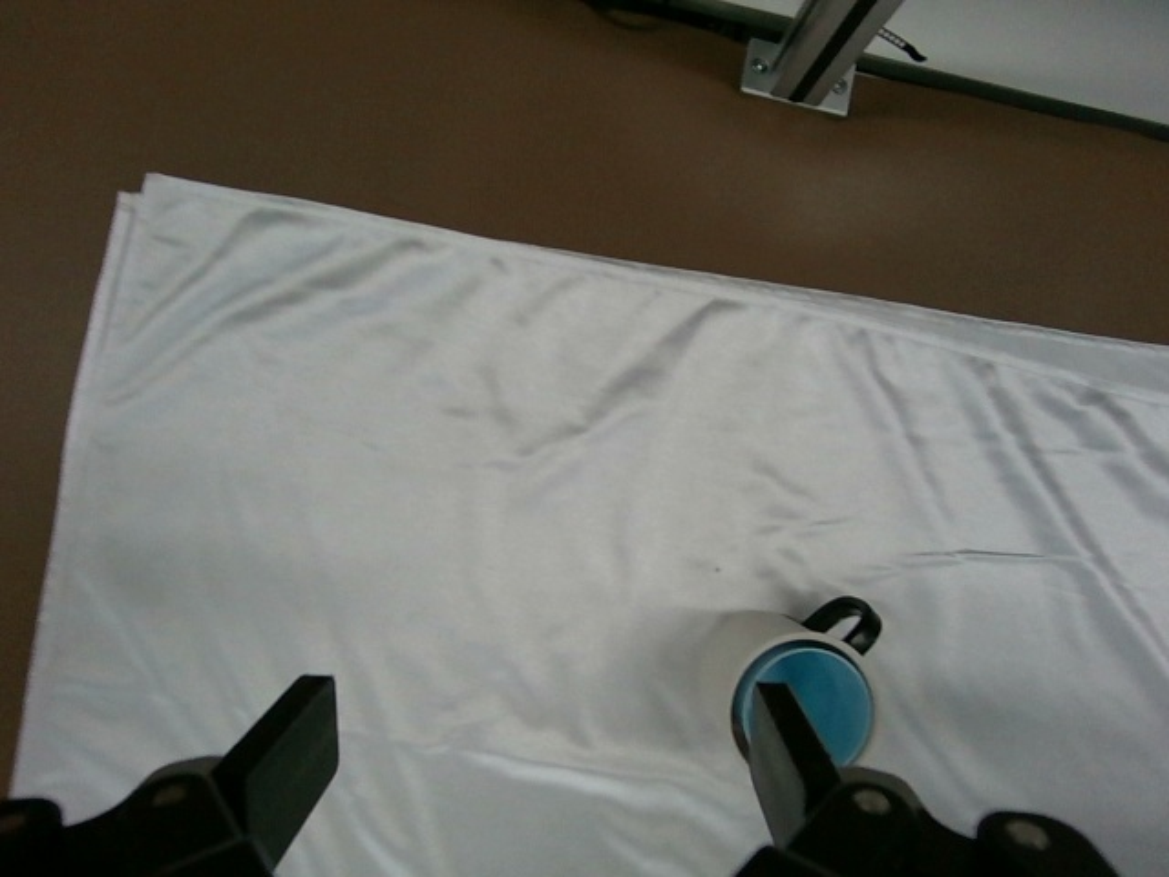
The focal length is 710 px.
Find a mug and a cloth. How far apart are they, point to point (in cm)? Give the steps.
Mug: pixel (757, 647), depth ≈ 41.9 cm
Cloth: pixel (464, 475), depth ≈ 48.3 cm
Difference in the image plane ≈ 20.9 cm
Depth difference = 48.3 - 41.9 = 6.4 cm
Total distance = √(difference in the image plane² + depth difference²) = √(20.9² + 6.4²) = 21.9 cm
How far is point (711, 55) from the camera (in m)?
0.509
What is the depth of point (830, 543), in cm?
50.0
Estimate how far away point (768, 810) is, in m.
0.136
